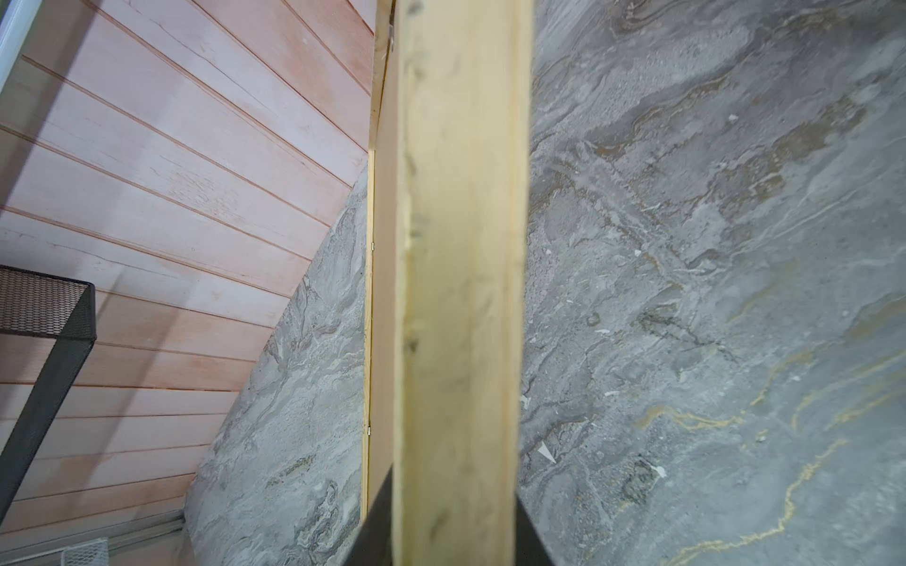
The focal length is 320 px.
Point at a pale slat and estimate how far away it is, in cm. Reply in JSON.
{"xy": [168, 281], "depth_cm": 46.2}
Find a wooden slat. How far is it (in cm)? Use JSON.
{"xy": [171, 24], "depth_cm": 35.7}
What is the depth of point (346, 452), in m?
0.441
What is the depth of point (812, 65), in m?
0.277
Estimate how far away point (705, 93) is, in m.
0.315
